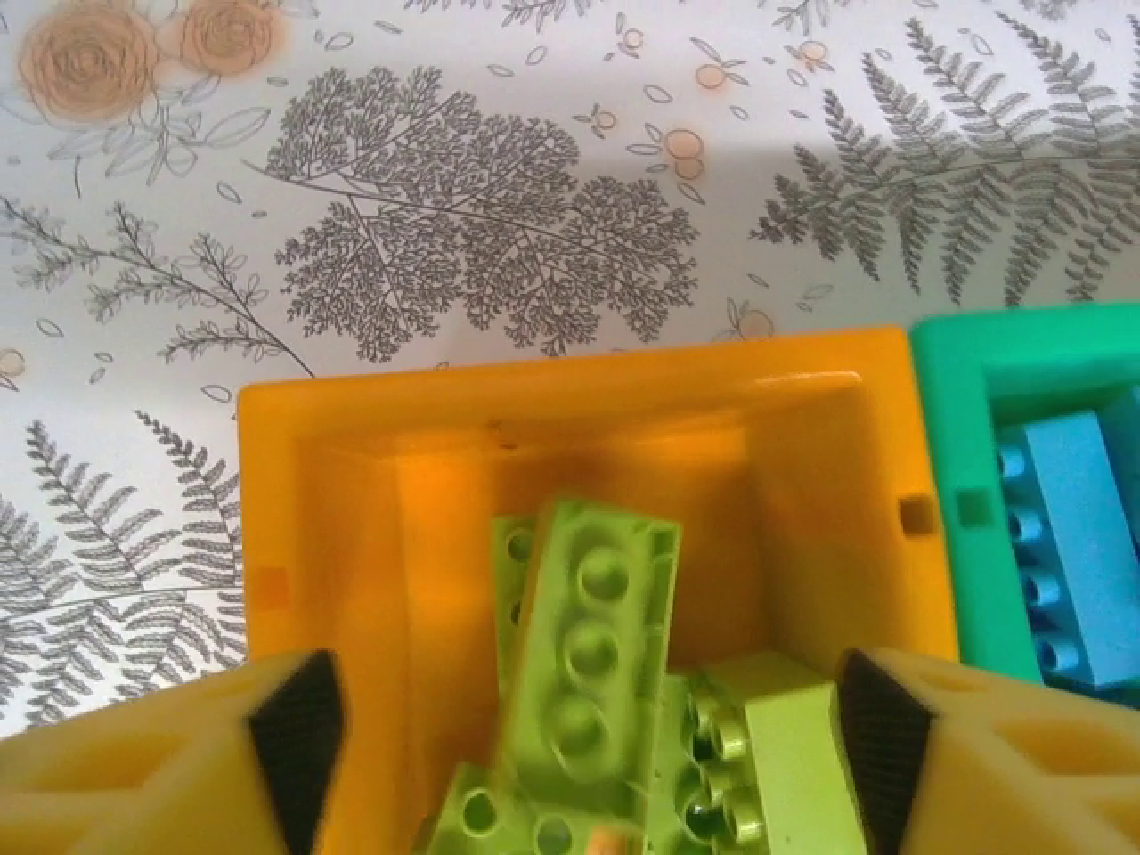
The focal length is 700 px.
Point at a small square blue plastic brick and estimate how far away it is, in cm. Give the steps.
Pixel: (1074, 551)
Edges: (1045, 421), (1106, 687)
Apparent span = sqrt((1106 - 1045)^2 + (687 - 421)^2) = 273 px
Physical span ≈ 6.4 cm
Depth = focal length * physical span / apparent span = 700 * 6.4 / 273 = 16.4 cm
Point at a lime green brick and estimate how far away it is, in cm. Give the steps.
Pixel: (583, 702)
Edges: (514, 668), (660, 691)
Apparent span = sqrt((660 - 514)^2 + (691 - 668)^2) = 148 px
Physical span ≈ 3.2 cm
Depth = focal length * physical span / apparent span = 700 * 3.2 / 148 = 15.1 cm
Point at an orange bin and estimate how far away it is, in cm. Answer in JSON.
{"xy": [781, 446], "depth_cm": 16.7}
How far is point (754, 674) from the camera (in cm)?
15.8
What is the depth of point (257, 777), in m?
0.073
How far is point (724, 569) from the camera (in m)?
0.192
